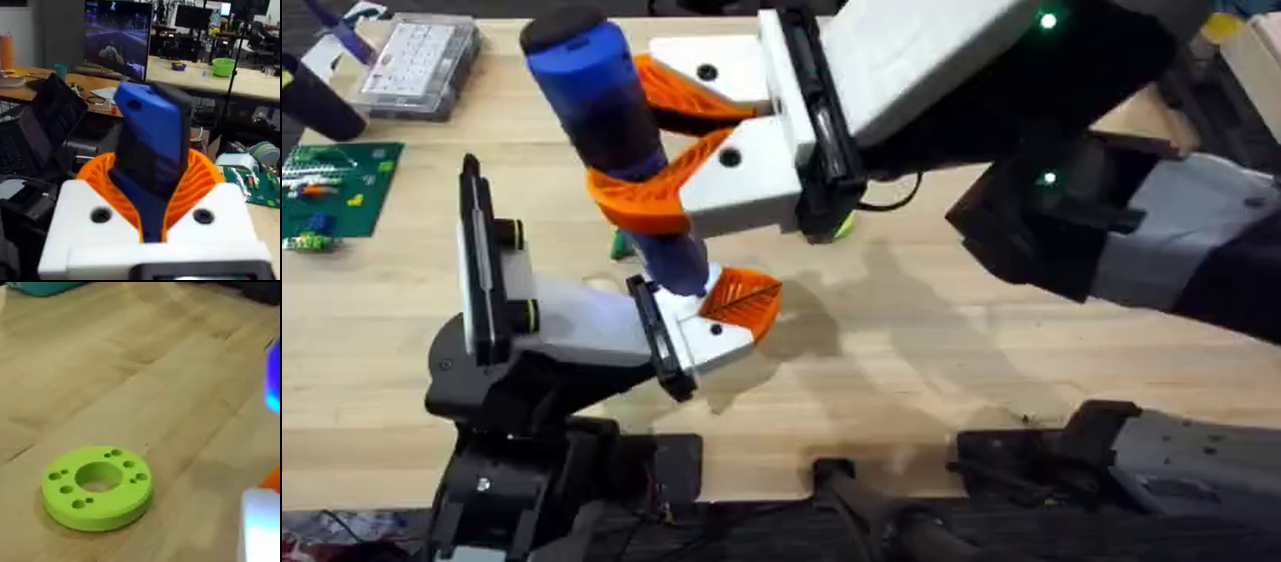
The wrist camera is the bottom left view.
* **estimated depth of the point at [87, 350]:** 595 millimeters.
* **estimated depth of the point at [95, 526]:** 344 millimeters.
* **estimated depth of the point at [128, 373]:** 552 millimeters.
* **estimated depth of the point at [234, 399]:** 519 millimeters.
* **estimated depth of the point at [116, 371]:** 555 millimeters.
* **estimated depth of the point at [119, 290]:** 778 millimeters.
